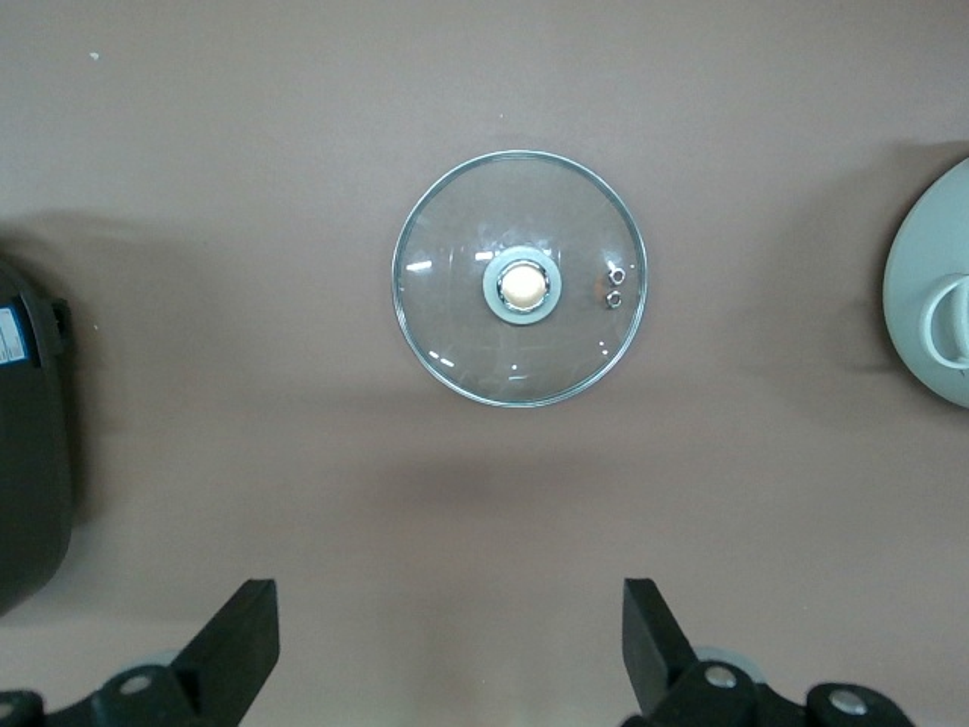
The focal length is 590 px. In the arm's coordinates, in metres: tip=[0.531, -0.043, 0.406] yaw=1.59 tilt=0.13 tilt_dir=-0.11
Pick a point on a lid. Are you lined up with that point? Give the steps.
Lid: pixel (520, 258)
Going straight down, the gripper lands at: (485, 342)
Offset right in the picture ~ 0.034 m
Offset up in the picture ~ 0.079 m
Picture right, in the arm's axes = (cos(yaw), sin(yaw)) = (cos(1.59), sin(1.59)) = (-0.019, 1.000)
Picture up, in the arm's axes = (-sin(yaw), cos(yaw)) = (-1.000, -0.019)
Move = offset right * picture right + offset up * picture up = 0.034 * (-0.019, 1.000) + 0.079 * (-1.000, -0.019) = (-0.080, 0.032) m
New position = tip + move = (0.531, -0.043) + (-0.080, 0.032) = (0.451, -0.011) m
Length of the move = sqrt((-0.080)**2 + 0.032**2) = 0.086 m
Lined up (within 0.02 m)? 0.086 >= 0.02, so no
